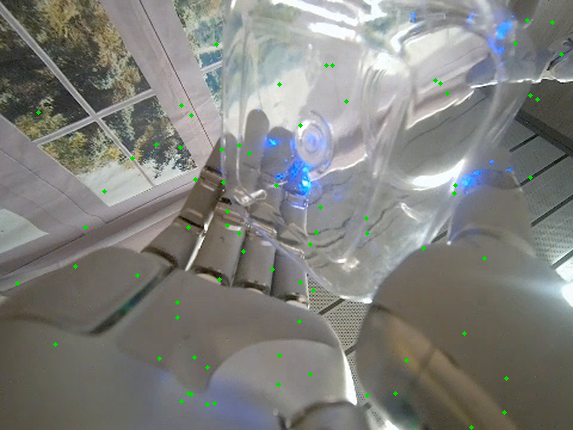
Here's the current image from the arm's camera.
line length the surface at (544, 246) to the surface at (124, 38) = 178.0 centimetres
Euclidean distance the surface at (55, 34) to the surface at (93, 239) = 45.5 centimetres
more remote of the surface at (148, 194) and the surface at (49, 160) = the surface at (148, 194)
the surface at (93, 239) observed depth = 70.9 centimetres
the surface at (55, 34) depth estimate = 41.6 centimetres
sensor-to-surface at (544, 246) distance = 127.5 centimetres
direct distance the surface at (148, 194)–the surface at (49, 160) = 19.5 centimetres
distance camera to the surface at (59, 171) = 55.5 centimetres
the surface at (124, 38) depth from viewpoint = 45.5 centimetres
